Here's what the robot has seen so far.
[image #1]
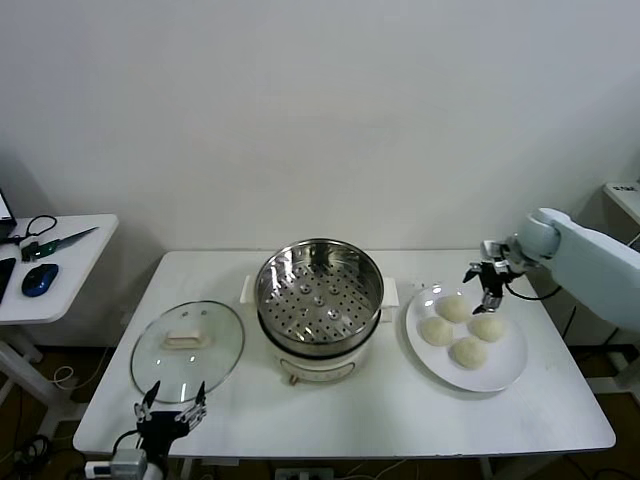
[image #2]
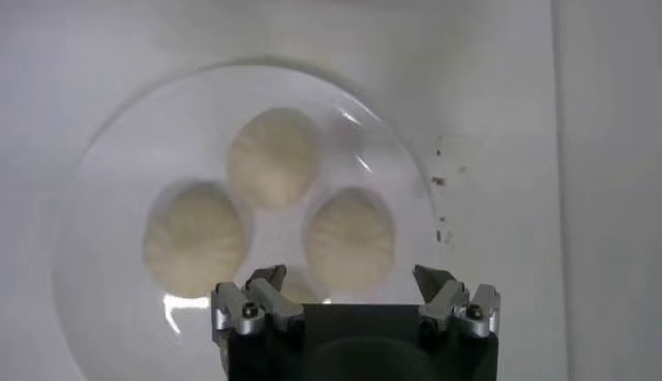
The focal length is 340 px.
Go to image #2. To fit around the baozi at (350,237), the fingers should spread 88 millimetres.
